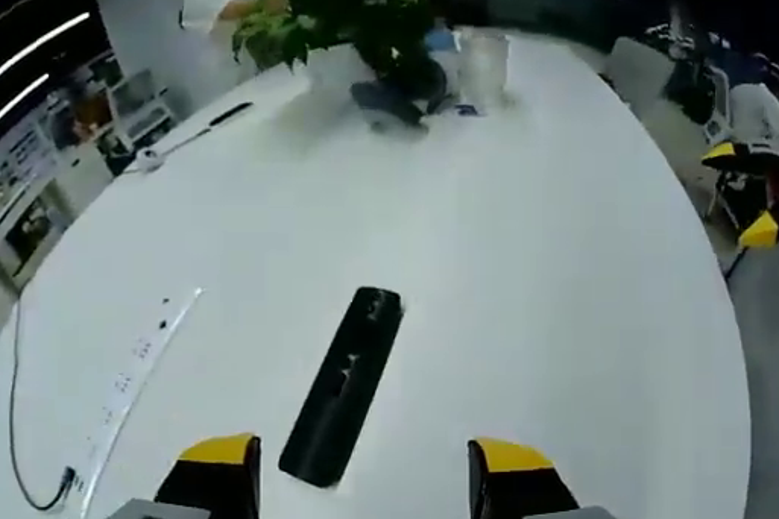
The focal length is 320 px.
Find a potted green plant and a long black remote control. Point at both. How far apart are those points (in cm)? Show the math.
Potted green plant: at (362, 3), depth ≈ 36.8 cm
Long black remote control: at (342, 384), depth ≈ 21.2 cm
Gap across the image ≈ 50.2 cm
Depth gap = 36.8 − 21.2 = 15.6 cm
Distance = √(gap across the image² + depth gap²) = √(50.2² + 15.6²) = 52.6 cm
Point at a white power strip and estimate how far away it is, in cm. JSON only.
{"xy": [137, 375], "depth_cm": 24.8}
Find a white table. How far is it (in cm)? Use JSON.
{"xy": [521, 267], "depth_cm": 26.2}
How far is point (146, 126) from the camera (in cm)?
182.9
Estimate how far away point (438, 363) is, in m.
0.222
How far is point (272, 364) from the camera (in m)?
0.240
